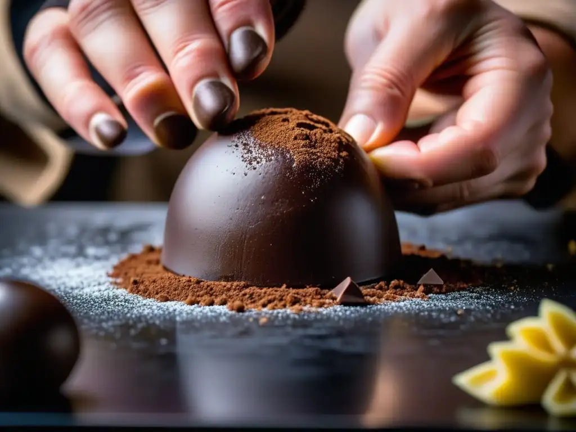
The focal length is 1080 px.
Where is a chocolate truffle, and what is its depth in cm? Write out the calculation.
Pixel: (281, 207)
Opposite edges: (170, 203), (393, 212)
Apparent size = sqrt((393 - 170)^2 + (212 - 203)^2) = 223 px
True size ≈ 6.9 cm
Depth = focal length * true size / apparent size = 1080 * 6.9 / 223 = 33.4 cm
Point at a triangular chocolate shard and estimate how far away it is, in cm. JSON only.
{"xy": [349, 293], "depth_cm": 31.6}
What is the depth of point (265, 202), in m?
0.327
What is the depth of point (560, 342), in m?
0.252
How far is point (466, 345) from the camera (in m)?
0.285
